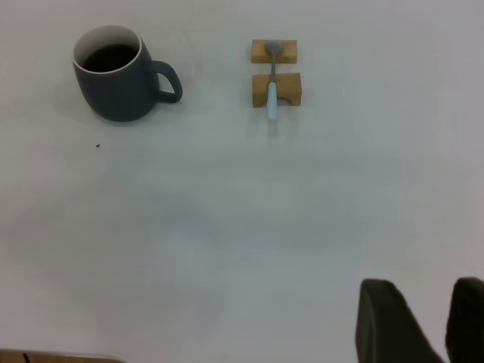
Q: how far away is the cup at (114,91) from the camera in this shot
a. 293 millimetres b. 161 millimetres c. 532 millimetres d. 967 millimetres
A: c. 532 millimetres
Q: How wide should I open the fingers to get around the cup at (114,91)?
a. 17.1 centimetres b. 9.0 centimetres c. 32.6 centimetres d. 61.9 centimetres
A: b. 9.0 centimetres
